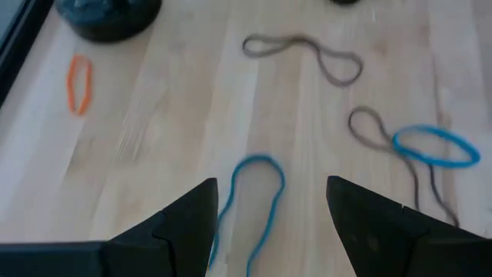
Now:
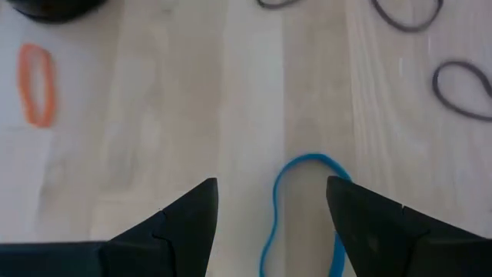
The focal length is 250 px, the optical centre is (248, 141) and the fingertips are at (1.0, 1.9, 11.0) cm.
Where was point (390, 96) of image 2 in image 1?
[320, 125]
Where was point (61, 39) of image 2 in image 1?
[102, 55]
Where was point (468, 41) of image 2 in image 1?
[375, 96]
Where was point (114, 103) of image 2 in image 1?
[133, 104]
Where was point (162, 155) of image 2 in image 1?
[162, 144]
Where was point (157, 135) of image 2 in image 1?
[160, 130]
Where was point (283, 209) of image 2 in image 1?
[238, 191]
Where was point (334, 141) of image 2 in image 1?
[279, 150]
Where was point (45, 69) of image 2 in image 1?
[87, 74]
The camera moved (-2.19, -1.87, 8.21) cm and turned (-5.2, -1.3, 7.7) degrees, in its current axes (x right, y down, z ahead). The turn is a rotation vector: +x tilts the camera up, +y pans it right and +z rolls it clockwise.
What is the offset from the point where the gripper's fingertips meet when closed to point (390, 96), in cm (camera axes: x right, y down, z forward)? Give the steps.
Match in image 1: (320, 125)
Lens distortion: small
With the camera's turn undone = (320, 125) rotated by (5.2, 1.3, -7.7) degrees = (323, 92)
Shift in x = 323 - 390 = -67 px
Pixels from centre = 323 - 248 = 75 px
Depth = (focal length · move right - pixels from centre · move ahead) / shift = (250 · (-2.19) - 75 · 8.21) / (-67) = (-547.5 - 615.75) / (-67) = -1163.25 / (-67) = 17.4 cm
Right of the camera = (x - centre x) · depth / focal length = (390 - 248) · 17.4 / 250 = 9.9 cm
Down from the camera = (y - centre y) · depth / focal length = (96 - 141) · 17.4 / 250 = -3.1 cm
From the fingertips = (right, down, depth) - fingertips = (9.9, -3.1, 17.4) - (1.0, 1.9, 11.0) = (8.9, -5.0, 6.4) cm
Between the fingers? no
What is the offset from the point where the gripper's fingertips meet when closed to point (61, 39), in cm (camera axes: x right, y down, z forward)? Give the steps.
Match in image 1: (102, 55)
Lens distortion: small
With the camera's turn undone = (102, 55) rotated by (5.2, 1.3, -7.7) degrees = (93, 51)
Shift in x = 93 - 61 = 32 px
Pixels from centre = 93 - 248 = -155 px
Depth = (focal length · move right - pixels from centre · move ahead) / shift = (250 · (-2.19) - (-155) · 8.21) / 32 = (-547.5 - (-1272.55)) / 32 = 725.05 / 32 = 22.7 cm
Right of the camera ≈ -17.3 cm
Down from the camera ≈ -9.3 cm
From the fingertips = (right, down, depth) - fingertips = (-17.3, -9.3, 22.7) - (1.0, 1.9, 11.0) = (-18.3, -11.2, 11.7) cm
Between the fingers? no
